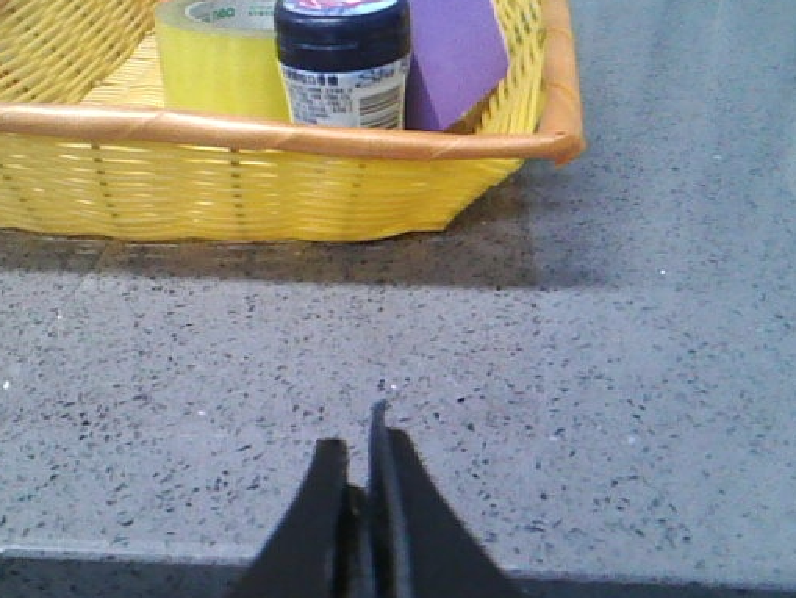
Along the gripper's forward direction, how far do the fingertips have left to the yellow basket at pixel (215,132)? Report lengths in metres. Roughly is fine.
0.14 m
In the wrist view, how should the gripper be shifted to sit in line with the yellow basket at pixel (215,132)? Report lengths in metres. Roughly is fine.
0.05 m left, then 0.03 m up
